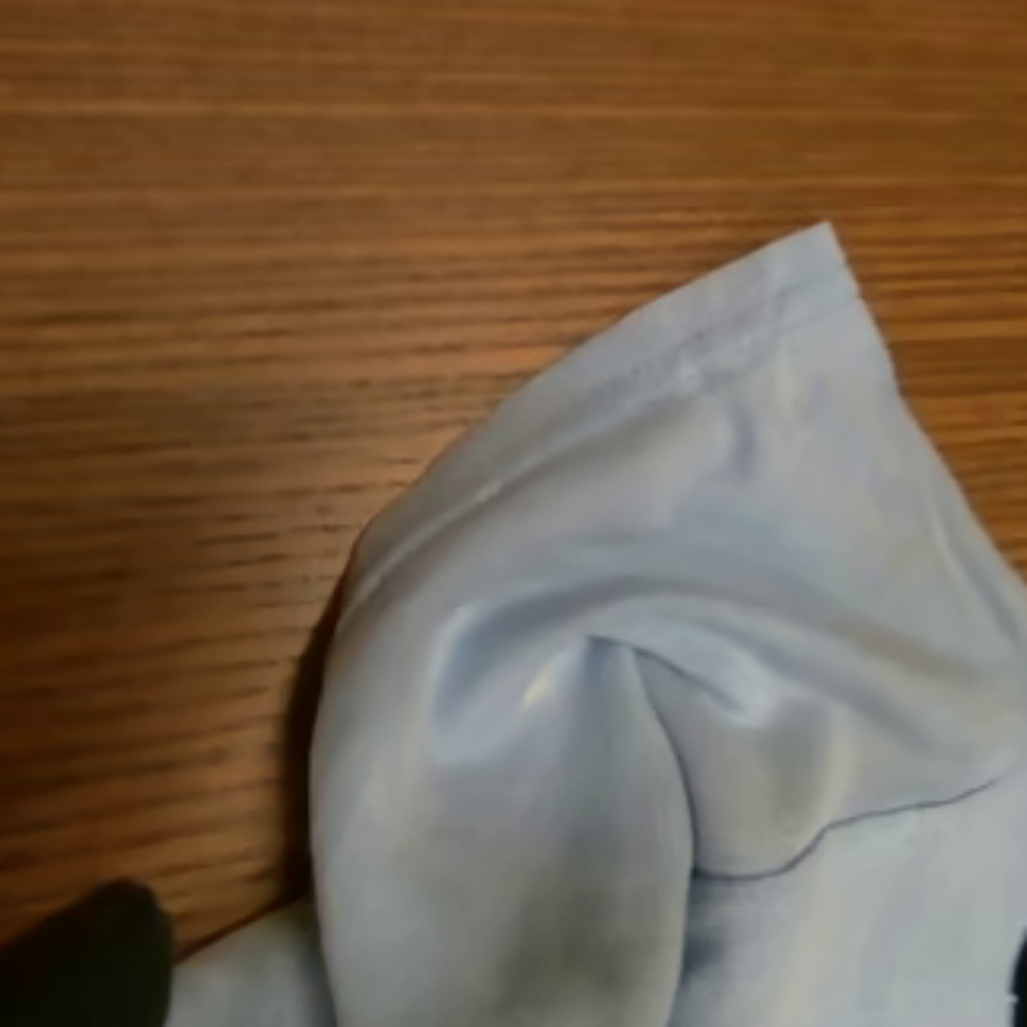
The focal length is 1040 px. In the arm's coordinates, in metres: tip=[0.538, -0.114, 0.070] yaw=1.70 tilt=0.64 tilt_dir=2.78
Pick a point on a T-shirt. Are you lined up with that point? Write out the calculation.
T-shirt: at (736, 751)
Spot straight below the gripper: (442, 828)
Gap right in the picture ≈ 0.053 m
Gap up in the picture ≈ 0.010 m
Picture right, in the arm's axes = (cos(yaw), sin(yaw)) = (cos(1.70), sin(1.70)) = (-0.129, 0.992)
Picture up, in the arm's axes = (-sin(yaw), cos(yaw)) = (-0.992, -0.129)
Move = gap right × picture right + gap up × picture up = 0.053 × (-0.129, 0.992) + 0.010 × (-0.992, -0.129) = (-0.017, 0.051) m
Target = tip + move = (0.538, -0.114) + (-0.017, 0.051) = (0.521, -0.063) m
Distance to move = √((-0.017)² + 0.051²) = 0.054 m
Lined up (within 0.02 m)? 0.054 ≥ 0.02, so no
